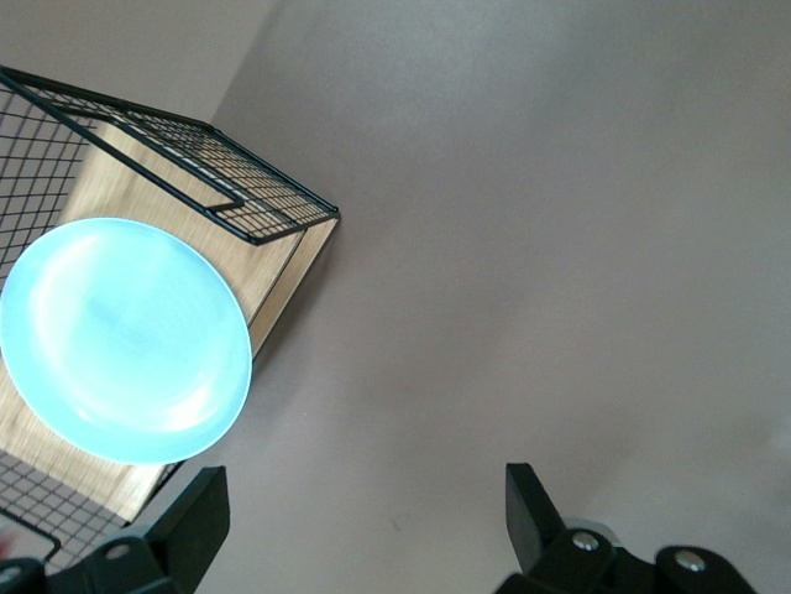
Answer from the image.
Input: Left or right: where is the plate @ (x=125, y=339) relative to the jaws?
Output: Left, as far as I can tell.
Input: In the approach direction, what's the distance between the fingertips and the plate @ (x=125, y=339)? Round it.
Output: It's 0.18 metres.
